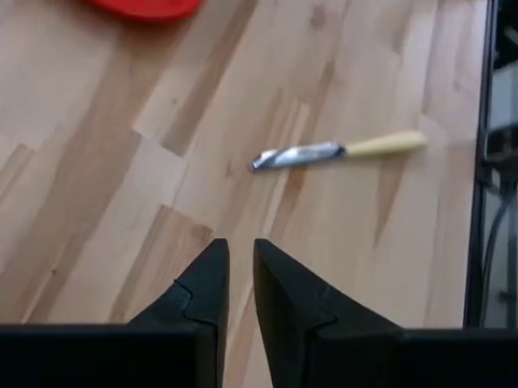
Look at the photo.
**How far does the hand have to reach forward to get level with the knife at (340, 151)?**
Something like 0.224 metres.

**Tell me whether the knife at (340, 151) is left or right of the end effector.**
Right.

